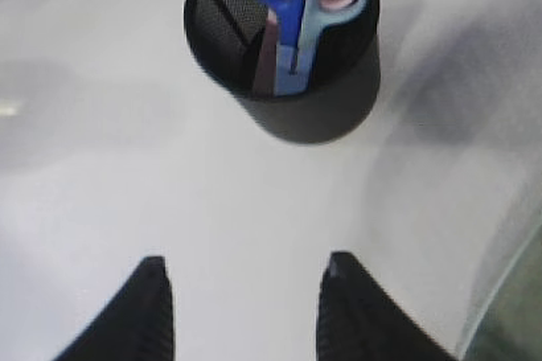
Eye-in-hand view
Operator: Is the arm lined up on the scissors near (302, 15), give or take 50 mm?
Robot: yes
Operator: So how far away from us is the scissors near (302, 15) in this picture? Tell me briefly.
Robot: About 279 mm.
